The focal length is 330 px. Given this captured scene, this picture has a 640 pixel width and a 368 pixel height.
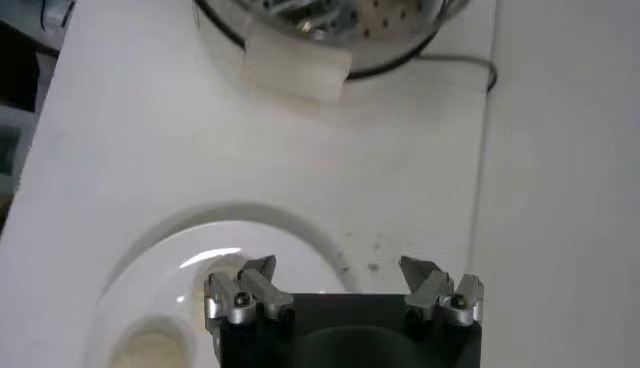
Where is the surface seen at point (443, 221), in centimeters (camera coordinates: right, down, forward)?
(18.3, 5.1, 50.6)

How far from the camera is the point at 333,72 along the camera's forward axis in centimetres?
27.5

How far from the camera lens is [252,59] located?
0.878 ft

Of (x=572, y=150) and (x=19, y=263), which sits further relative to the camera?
(x=572, y=150)

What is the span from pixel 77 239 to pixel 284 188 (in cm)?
25.1

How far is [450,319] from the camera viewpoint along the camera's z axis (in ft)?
0.490

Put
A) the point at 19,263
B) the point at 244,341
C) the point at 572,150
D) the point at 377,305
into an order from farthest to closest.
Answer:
the point at 572,150 > the point at 19,263 > the point at 377,305 > the point at 244,341

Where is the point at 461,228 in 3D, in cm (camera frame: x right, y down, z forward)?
(21.3, 6.3, 51.2)

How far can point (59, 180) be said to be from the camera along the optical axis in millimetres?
388

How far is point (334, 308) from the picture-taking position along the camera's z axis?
15.6 centimetres

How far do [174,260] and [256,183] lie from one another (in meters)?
0.137

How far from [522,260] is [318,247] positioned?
0.332 m

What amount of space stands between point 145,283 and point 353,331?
1.101ft

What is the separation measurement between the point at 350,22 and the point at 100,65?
319 mm

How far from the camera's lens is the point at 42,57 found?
81.3cm

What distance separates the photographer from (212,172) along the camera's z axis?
0.430 m

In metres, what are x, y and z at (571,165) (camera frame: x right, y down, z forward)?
(0.427, -0.039, 0.567)

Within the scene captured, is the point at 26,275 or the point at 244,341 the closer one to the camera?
the point at 244,341

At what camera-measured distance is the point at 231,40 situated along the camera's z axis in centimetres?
29.8

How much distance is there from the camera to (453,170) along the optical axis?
20.37 inches

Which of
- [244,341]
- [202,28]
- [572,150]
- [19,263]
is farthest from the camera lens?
[572,150]

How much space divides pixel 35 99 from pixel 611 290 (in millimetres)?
1300
